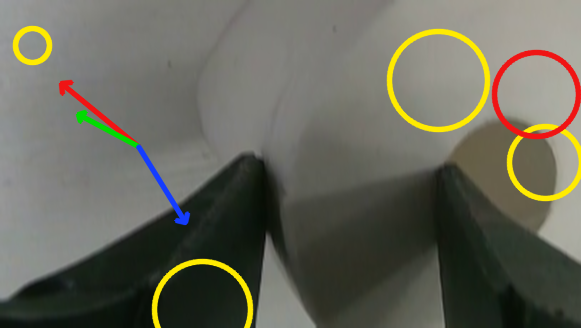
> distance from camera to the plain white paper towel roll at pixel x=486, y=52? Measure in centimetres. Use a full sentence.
The distance between the lens and the plain white paper towel roll at pixel x=486, y=52 is 13.2cm.
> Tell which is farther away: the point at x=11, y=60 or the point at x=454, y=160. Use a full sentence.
For the point at x=11, y=60 versus the point at x=454, y=160, the deeper object is the point at x=11, y=60.
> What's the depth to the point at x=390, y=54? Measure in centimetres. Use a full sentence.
Measured from the camera, the point at x=390, y=54 is 12.7cm away.
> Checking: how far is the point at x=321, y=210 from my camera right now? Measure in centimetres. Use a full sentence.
The distance between the camera and the point at x=321, y=210 comes out to 13.3cm.
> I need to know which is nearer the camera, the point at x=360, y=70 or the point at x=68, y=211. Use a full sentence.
Of the point at x=68, y=211 and the point at x=360, y=70, the one nearer the lens is the point at x=360, y=70.
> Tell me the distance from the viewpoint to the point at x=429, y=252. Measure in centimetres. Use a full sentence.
The point at x=429, y=252 lies at roughly 14.5cm from the camera.
